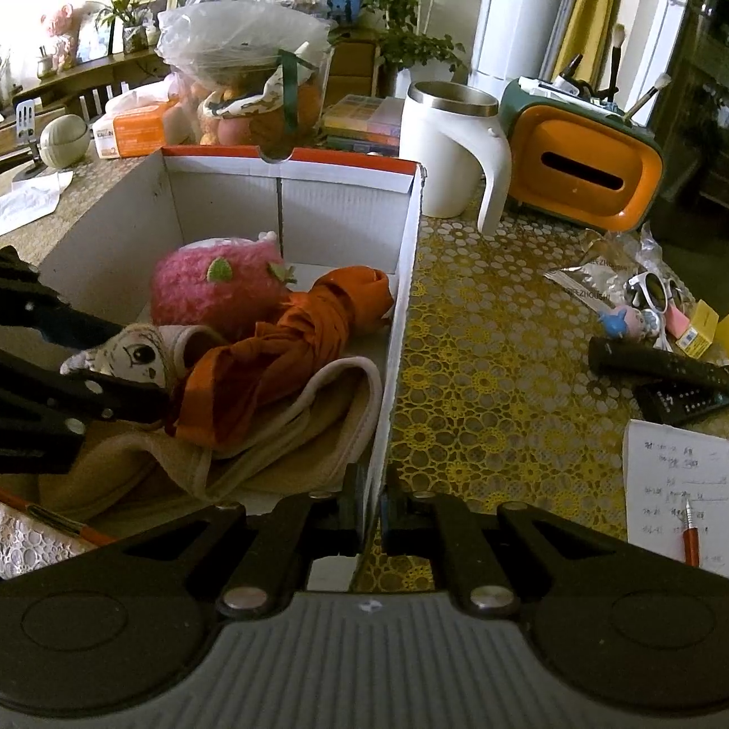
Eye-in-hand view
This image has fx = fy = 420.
dist the white mug near (447, 151) to the small cartoon-face doll near (133, 354): 31.4 centimeters.
depth to the red pen: 20.9 centimeters.
lens-to-orange tissue holder distance: 36.3 centimeters.
larger camera distance the folded orange umbrella or the small cartoon-face doll: The folded orange umbrella.
nearest to cam (the white mug|the pink fuzzy ball toy): The pink fuzzy ball toy.
